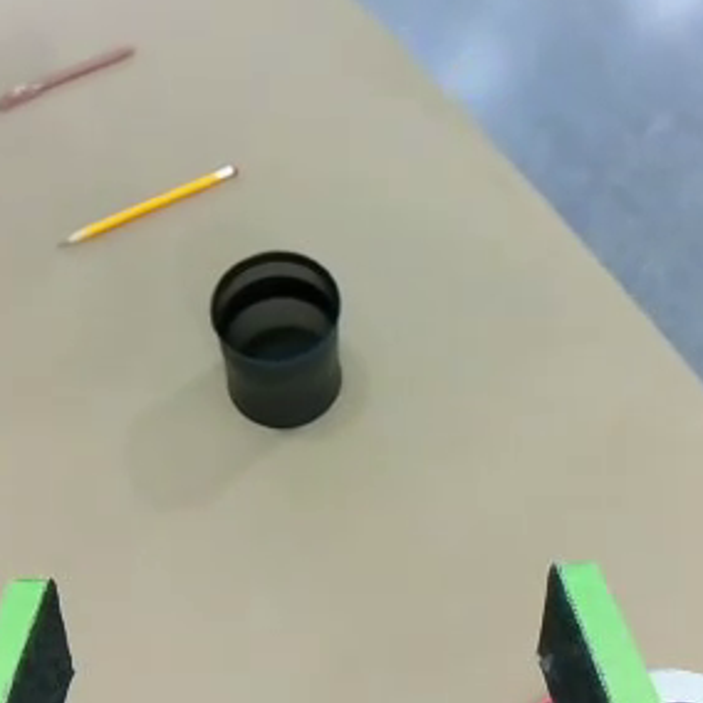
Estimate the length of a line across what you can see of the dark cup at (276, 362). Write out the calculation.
Physical span: about 11.9 cm
Endpoints: (276, 253), (276, 426)
Apparent span = 426 - 253 = 173 px
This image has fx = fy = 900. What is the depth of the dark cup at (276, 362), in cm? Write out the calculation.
Depth = focal length * physical span / apparent span = 900 * 11.9 / 173 = 61.9 cm
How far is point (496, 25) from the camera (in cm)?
216.2
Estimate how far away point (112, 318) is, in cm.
67.7
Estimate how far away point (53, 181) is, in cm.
74.8
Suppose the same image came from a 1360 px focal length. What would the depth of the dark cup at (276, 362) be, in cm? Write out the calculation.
Depth = focal length * physical span / apparent span = 1360 * 11.9 / 173 = 93.5 cm
